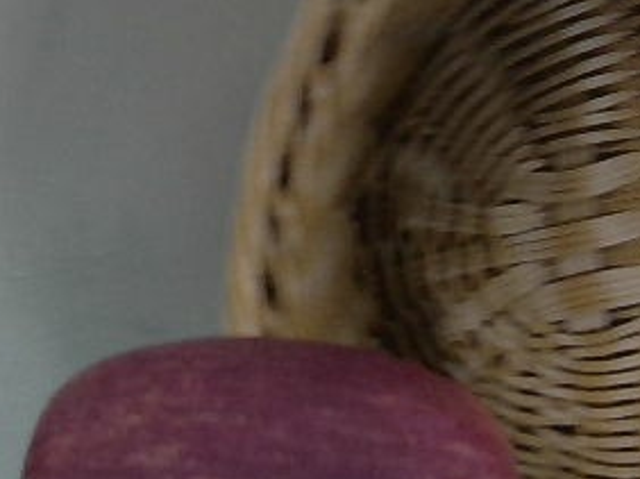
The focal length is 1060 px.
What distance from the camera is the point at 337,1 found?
22.6 centimetres

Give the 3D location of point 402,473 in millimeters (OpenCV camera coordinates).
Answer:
(9, 26, 124)

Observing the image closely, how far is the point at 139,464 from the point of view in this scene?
0.12m

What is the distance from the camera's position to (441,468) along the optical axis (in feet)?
0.41

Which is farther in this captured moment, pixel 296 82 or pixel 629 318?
pixel 629 318

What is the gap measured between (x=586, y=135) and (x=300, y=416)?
189 mm

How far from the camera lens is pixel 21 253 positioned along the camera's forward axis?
11.60 inches

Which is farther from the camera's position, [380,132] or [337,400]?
[380,132]

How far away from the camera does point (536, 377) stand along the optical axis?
30.3 cm

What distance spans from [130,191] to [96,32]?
4.6cm

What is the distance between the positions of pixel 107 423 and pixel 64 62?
0.588ft

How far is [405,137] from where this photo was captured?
0.965ft

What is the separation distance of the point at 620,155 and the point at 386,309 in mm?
75

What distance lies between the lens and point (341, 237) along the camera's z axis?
27.8 cm

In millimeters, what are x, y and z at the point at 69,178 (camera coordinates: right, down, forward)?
(-71, -17, 293)

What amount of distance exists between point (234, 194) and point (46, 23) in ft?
0.23

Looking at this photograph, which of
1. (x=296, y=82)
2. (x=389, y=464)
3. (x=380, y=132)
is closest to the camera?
(x=389, y=464)

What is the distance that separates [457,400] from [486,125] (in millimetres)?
167

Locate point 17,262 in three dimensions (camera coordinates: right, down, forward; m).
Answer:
(-0.086, 0.007, 0.295)

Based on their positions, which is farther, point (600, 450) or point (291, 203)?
point (600, 450)

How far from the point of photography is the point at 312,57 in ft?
0.75

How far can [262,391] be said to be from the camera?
13.1 centimetres

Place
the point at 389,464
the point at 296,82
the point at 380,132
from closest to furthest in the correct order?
the point at 389,464, the point at 296,82, the point at 380,132
